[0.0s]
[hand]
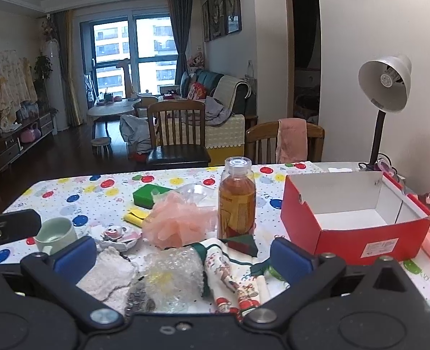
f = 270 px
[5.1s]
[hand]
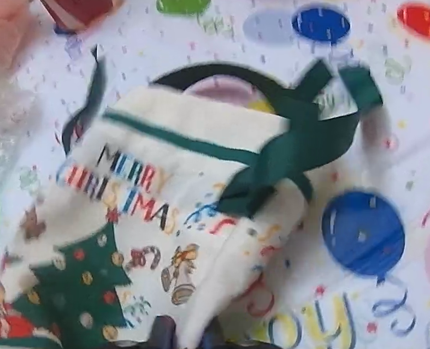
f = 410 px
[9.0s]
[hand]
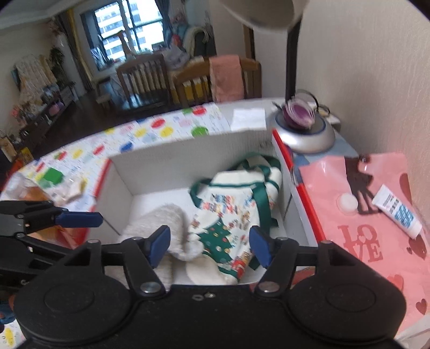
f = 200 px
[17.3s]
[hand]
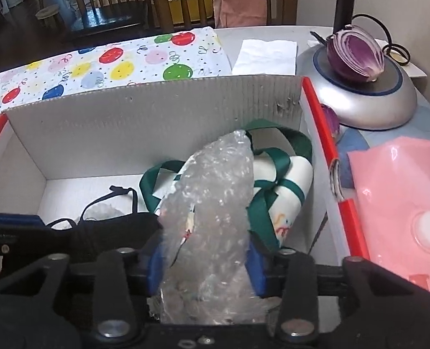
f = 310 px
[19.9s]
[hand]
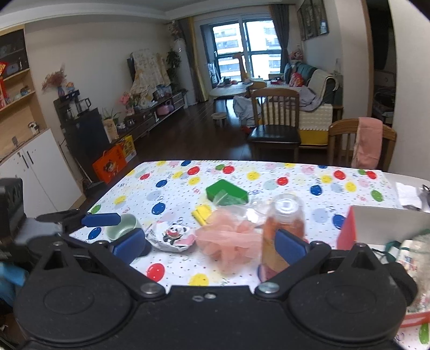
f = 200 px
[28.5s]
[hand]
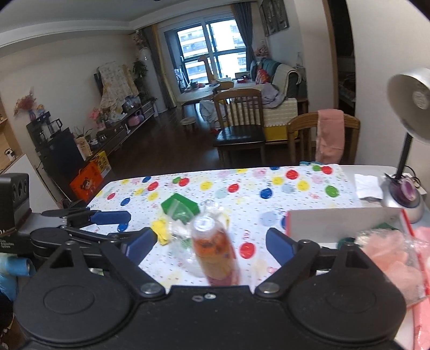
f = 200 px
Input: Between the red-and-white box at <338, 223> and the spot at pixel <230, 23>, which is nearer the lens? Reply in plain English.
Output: The spot at pixel <230, 23> and the red-and-white box at <338, 223> differ in depth, and the closer of them is the red-and-white box at <338, 223>.
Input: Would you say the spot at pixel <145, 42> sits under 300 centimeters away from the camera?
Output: no
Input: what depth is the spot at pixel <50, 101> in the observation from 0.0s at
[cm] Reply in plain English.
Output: The distance between the lens and the spot at pixel <50, 101> in the observation from 0.0s is 396.6 centimeters.
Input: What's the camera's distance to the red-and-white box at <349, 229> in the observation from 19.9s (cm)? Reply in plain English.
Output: From where the picture was taken, the red-and-white box at <349, 229> in the observation from 19.9s is about 29.0 centimeters away.
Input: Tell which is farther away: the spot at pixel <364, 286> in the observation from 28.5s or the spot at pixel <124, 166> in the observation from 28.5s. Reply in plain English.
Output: When the spot at pixel <364, 286> in the observation from 28.5s and the spot at pixel <124, 166> in the observation from 28.5s are compared by camera distance, the farther is the spot at pixel <124, 166> in the observation from 28.5s.
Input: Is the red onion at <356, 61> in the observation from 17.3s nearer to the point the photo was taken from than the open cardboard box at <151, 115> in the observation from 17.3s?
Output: no
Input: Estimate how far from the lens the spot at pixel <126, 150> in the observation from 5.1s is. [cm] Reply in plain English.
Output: From where the picture was taken, the spot at pixel <126, 150> in the observation from 5.1s is about 17.5 centimeters away.
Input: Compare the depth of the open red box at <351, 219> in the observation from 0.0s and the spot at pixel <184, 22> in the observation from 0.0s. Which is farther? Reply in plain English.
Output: Between the open red box at <351, 219> in the observation from 0.0s and the spot at pixel <184, 22> in the observation from 0.0s, the more distant from the lens is the spot at pixel <184, 22> in the observation from 0.0s.
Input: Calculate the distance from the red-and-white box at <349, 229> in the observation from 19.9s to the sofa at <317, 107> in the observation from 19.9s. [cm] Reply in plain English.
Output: The 3D distance between the red-and-white box at <349, 229> in the observation from 19.9s and the sofa at <317, 107> in the observation from 19.9s comes to 167.1 centimeters.
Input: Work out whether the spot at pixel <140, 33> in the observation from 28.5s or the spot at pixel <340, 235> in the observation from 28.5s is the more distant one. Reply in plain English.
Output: Of the spot at pixel <140, 33> in the observation from 28.5s and the spot at pixel <340, 235> in the observation from 28.5s, the one sitting further away is the spot at pixel <140, 33> in the observation from 28.5s.
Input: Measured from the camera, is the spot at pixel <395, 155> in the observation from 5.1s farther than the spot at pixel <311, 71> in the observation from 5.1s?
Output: no
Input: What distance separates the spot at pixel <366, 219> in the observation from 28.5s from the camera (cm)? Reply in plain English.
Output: The depth of the spot at pixel <366, 219> in the observation from 28.5s is 32.1 centimeters.
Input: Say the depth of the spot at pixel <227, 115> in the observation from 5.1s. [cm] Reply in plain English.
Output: The spot at pixel <227, 115> in the observation from 5.1s lies at roughly 17.1 centimeters from the camera.
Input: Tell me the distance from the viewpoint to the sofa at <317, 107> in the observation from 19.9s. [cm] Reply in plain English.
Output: The sofa at <317, 107> in the observation from 19.9s sits 157.4 centimeters from the camera.
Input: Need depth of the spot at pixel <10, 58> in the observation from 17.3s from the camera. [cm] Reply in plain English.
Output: The spot at pixel <10, 58> in the observation from 17.3s lies at roughly 222.8 centimeters from the camera.
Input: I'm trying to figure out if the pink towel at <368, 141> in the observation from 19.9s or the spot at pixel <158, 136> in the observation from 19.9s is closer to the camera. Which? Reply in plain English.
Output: Comparing the pink towel at <368, 141> in the observation from 19.9s with the spot at pixel <158, 136> in the observation from 19.9s, the nearer to the camera is the pink towel at <368, 141> in the observation from 19.9s.
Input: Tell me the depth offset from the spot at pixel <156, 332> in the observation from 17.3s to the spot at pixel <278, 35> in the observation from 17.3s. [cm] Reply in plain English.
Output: Relative to the camera, the spot at pixel <278, 35> in the observation from 17.3s is deeper than the spot at pixel <156, 332> in the observation from 17.3s by 41.8 centimeters.
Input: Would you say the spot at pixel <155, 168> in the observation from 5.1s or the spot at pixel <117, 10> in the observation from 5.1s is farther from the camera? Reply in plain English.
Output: Of the spot at pixel <155, 168> in the observation from 5.1s and the spot at pixel <117, 10> in the observation from 5.1s, the one sitting further away is the spot at pixel <117, 10> in the observation from 5.1s.
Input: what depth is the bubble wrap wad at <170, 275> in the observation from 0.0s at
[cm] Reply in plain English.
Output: Relative to the camera, the bubble wrap wad at <170, 275> in the observation from 0.0s sits at a depth of 36.5 centimeters.
